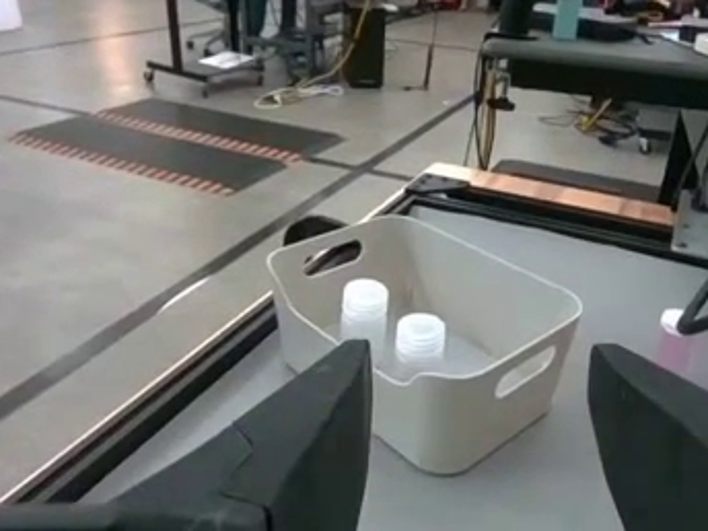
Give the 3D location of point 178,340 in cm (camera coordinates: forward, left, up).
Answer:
(182.6, 45.9, -19.8)

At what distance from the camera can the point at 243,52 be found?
4229mm

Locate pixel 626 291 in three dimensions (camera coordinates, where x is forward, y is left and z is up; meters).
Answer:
(0.593, -0.252, -0.024)

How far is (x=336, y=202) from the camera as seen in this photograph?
2603mm

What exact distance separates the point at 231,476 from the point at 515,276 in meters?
0.424

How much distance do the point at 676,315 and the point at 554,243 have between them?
0.762 ft

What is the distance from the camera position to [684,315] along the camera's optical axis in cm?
43.7

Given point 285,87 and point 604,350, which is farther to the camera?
point 285,87

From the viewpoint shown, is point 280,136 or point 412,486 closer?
point 412,486

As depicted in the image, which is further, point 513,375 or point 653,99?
point 653,99

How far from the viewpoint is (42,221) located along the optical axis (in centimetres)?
245.4

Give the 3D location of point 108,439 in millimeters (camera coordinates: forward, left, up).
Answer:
(415, 145, -103)

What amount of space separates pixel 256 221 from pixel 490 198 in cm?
178.5

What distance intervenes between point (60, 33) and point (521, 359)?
17.448 feet

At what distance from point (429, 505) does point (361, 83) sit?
13.130ft

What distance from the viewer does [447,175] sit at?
31.40 inches

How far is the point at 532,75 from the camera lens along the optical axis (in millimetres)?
944

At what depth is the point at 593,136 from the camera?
338.1 centimetres

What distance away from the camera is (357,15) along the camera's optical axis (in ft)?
13.337

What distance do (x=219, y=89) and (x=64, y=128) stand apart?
971 mm

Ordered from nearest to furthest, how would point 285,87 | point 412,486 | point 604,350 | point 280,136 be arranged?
point 604,350 < point 412,486 < point 280,136 < point 285,87

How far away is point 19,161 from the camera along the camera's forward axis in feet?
9.654

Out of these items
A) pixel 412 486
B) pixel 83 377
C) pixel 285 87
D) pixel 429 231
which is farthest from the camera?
pixel 285 87
